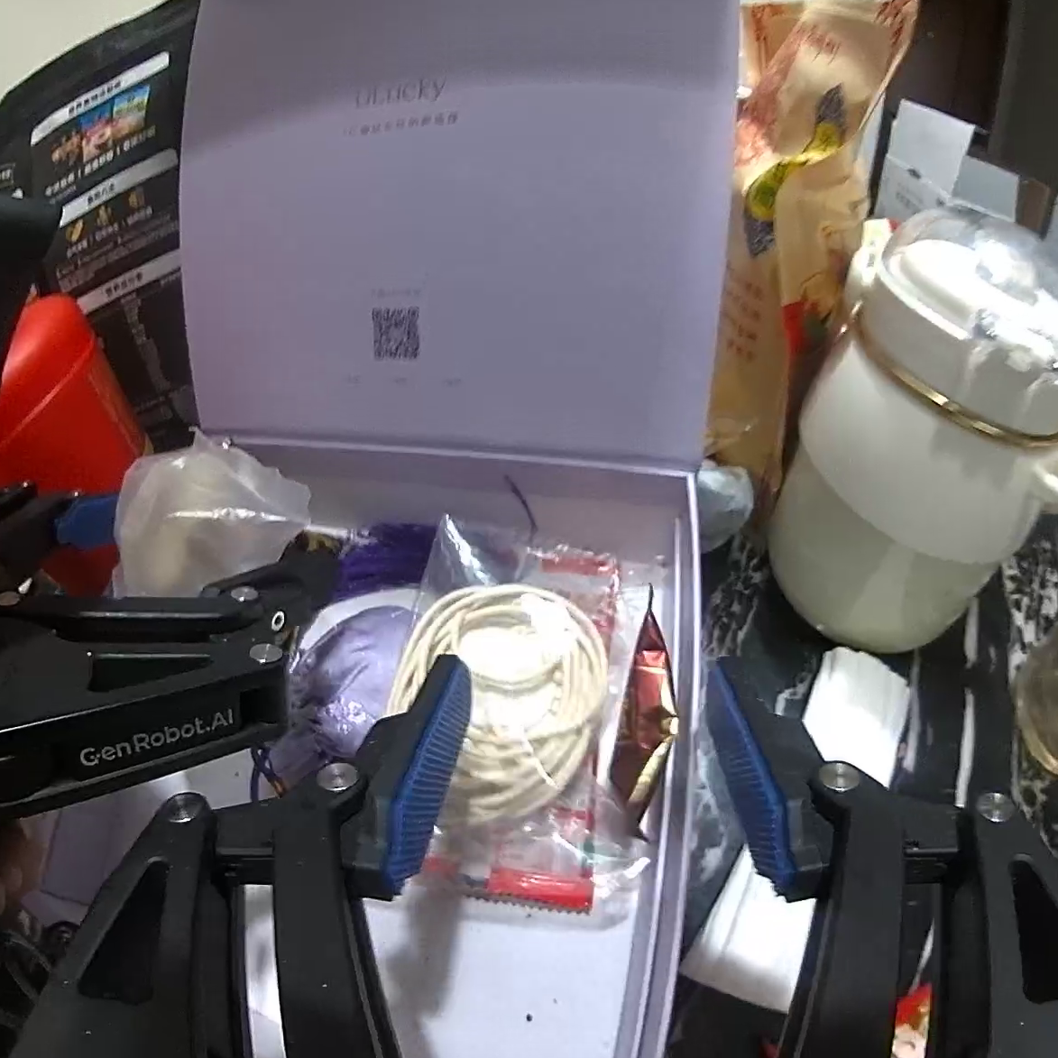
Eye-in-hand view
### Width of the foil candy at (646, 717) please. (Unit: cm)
1.7

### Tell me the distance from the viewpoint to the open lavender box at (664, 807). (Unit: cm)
14.5

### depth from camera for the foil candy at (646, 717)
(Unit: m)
0.146

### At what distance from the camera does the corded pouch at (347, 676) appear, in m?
0.164

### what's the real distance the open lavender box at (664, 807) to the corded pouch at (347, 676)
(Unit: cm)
10.7

